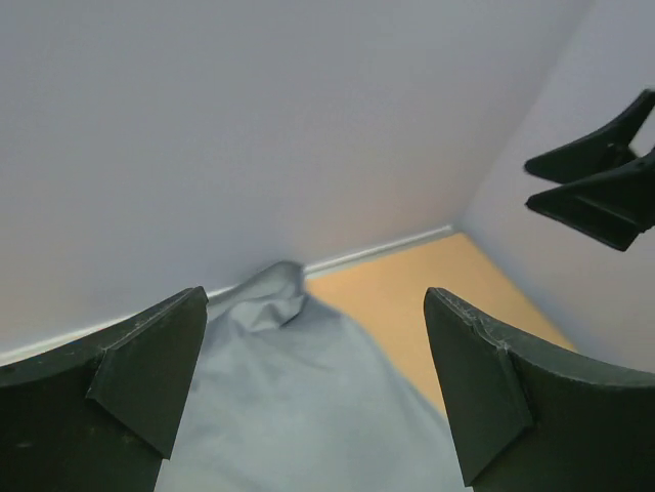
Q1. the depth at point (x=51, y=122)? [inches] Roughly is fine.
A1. Around 15 inches.

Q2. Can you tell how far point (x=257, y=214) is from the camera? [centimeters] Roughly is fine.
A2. Around 64 centimeters.

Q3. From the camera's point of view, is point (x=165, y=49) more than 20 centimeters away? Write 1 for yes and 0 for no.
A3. 1

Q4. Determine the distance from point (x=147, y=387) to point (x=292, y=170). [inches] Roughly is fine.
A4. Around 21 inches.

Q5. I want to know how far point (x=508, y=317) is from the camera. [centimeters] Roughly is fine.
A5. Around 89 centimeters.

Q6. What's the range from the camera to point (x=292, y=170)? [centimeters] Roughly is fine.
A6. Around 61 centimeters.

